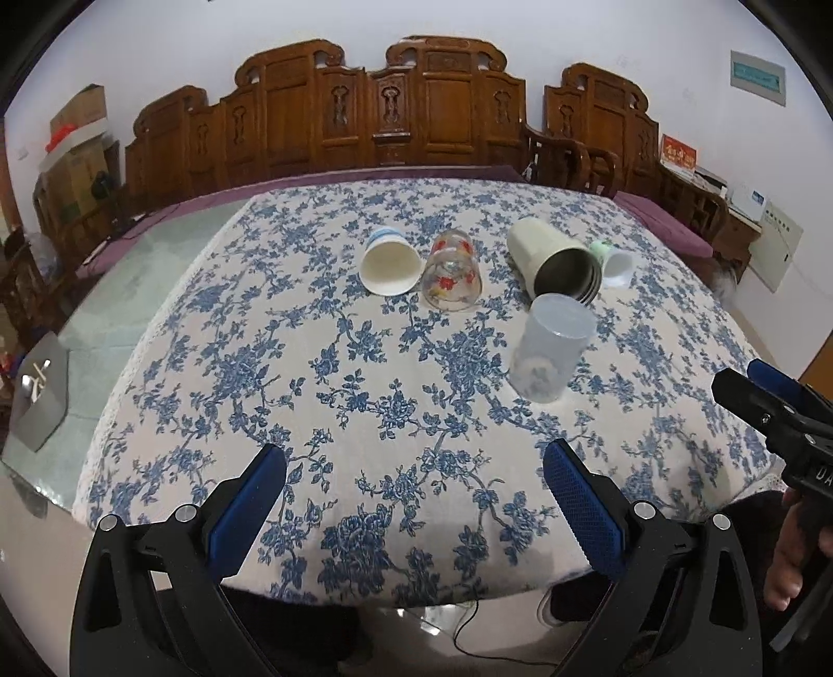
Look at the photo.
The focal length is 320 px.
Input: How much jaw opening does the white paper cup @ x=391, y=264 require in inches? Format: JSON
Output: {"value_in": 2.8}
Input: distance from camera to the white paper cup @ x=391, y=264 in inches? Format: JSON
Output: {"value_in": 14.0}
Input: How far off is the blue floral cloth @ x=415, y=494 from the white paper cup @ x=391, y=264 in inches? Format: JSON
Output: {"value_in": 9.8}
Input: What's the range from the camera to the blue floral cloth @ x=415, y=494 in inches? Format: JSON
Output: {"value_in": 8.6}
